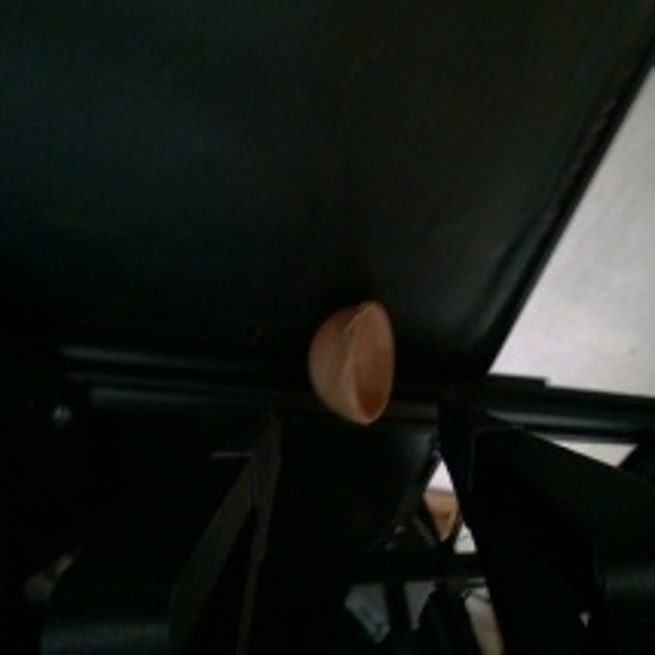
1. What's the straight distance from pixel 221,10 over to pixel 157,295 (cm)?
9.5
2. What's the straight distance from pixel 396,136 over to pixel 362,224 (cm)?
3.2
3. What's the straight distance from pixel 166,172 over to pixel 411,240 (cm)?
10.3
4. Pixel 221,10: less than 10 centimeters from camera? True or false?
False
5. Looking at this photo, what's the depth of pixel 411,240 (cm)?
21.4
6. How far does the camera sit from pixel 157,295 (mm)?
213
